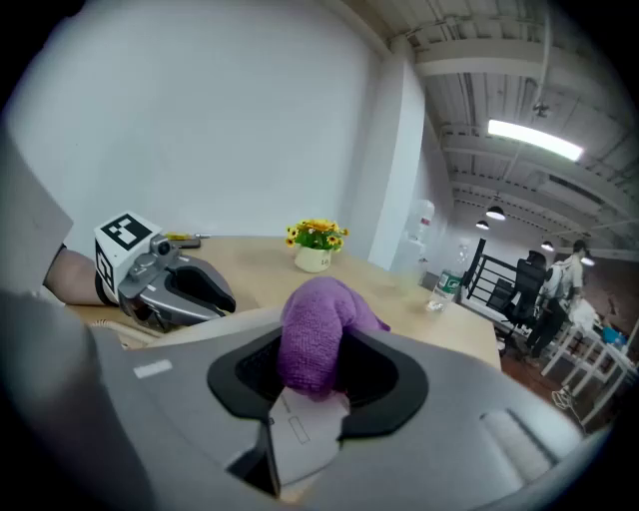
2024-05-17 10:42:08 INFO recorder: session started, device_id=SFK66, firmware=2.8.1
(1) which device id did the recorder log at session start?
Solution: SFK66
(2) What distance separates the point at x=356, y=205 from the camera?
Solution: 1137 millimeters
(3) What is the distance between the camera and the point at x=309, y=167?
Solution: 832 millimeters
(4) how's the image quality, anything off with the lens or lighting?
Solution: Wide fisheye view with dark corners, decently lit but a bit soft, and the ceiling light is blown out.
(5) Roughly how far is the point at x=309, y=167 from the purple cloth @ x=316, y=322 in the actual scene?
Solution: 934 millimeters
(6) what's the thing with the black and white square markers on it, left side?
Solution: another hand-held gripper
(7) The purple cloth @ x=316, y=322 — depth?
Solution: 77 millimeters
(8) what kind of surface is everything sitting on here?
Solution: light wooden tabletop
